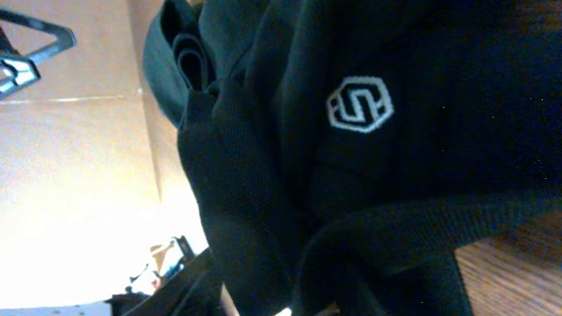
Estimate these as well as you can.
Find the true width of the small white logo. Give it in mm.

20 mm.

